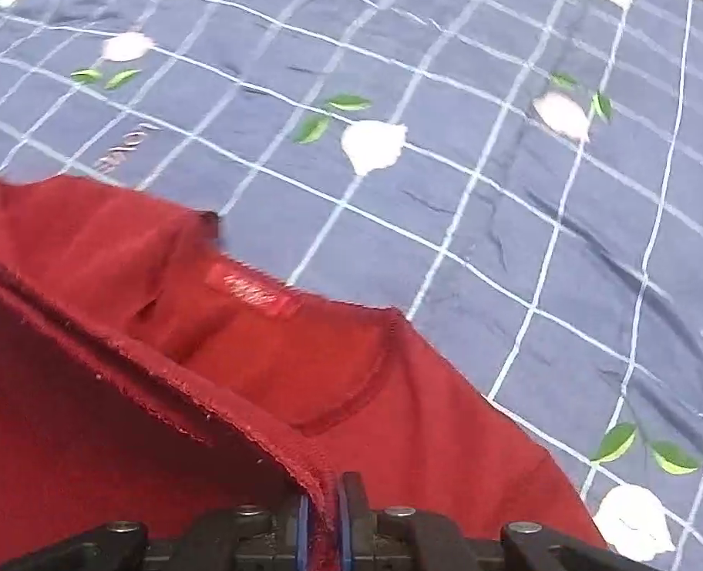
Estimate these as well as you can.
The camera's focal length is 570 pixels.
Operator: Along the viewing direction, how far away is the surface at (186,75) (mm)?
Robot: 437 millimetres.
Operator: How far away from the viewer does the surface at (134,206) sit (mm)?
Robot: 349 millimetres.
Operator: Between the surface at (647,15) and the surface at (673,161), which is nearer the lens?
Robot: The surface at (673,161).
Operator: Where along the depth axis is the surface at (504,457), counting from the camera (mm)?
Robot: 270 millimetres.
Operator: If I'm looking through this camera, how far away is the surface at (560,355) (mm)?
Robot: 310 millimetres.
